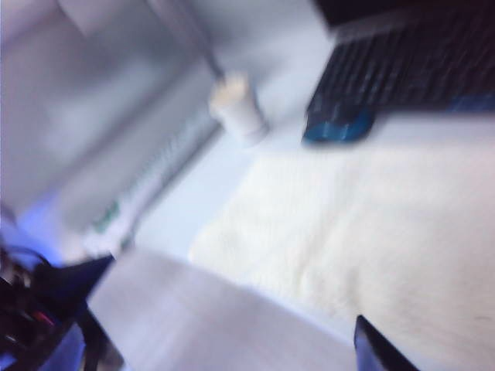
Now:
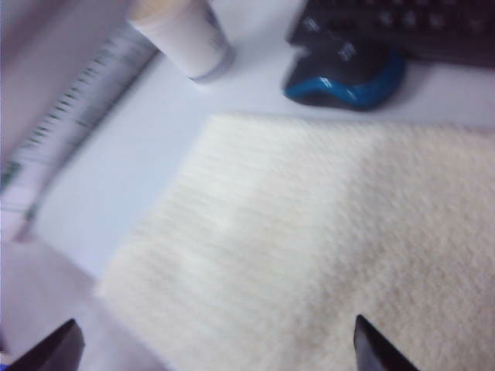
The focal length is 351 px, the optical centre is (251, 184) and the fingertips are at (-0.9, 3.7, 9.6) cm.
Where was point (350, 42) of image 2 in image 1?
[341, 103]
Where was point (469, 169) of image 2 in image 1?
[404, 166]
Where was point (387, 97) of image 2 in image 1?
[363, 134]
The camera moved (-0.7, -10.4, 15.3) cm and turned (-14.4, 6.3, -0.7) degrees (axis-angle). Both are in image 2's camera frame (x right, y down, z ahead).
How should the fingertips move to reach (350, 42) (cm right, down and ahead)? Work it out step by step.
Match in image 1: (341, 103)
Lens distortion: small
Without the rotation = (341, 103) rotated by (14.4, -6.3, 0.7) degrees = (309, 6)
Shift in x = 309 - 350 = -41 px
Pixels from centre = 309 - 251 = 58 px
Depth = (focal length * move right - pixels from centre * move ahead) / shift = (351 * (-0.7) - 58 * 15.3) / (-41) = (-245.7 - 887.4) / (-41) = -1133.1 / (-41) = 27.6 cm
Right of the camera = (x - centre x) * depth / focal length = (350 - 251) * 27.6 / 351 = 7.8 cm
Down from the camera = (y - centre y) * depth / focal length = (42 - 184) * 27.6 / 351 = -11.2 cm
Offset = (right, down, depth) - fingertips = (7.8, -11.2, 27.6) - (-0.9, 3.7, 9.6) = (8.7, -14.9, 18.0) cm
Would closing now pinch that exact spot? no
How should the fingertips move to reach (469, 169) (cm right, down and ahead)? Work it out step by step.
Match in image 1: (404, 166)
Lens distortion: small
Without the rotation = (404, 166) rotated by (14.4, -6.3, 0.7) degrees = (366, 79)
Shift in x = 366 - 469 = -103 px
Pixels from centre = 366 - 251 = 115 px
Depth = (focal length * move right - pixels from centre * move ahead) / shift = (351 * (-0.7) - 115 * 15.3) / (-103) = (-245.7 - 1759.5) / (-103) = -2005.2 / (-103) = 19.5 cm
Right of the camera = (x - centre x) * depth / focal length = (469 - 251) * 19.5 / 351 = 12.1 cm
Down from the camera = (y - centre y) * depth / focal length = (169 - 184) * 19.5 / 351 = -0.8 cm
Offset = (right, down, depth) - fingertips = (12.1, -0.8, 19.5) - (-0.9, 3.7, 9.6) = (13.0, -4.5, 9.9) cm
Would closing now pinch that exact spot? no
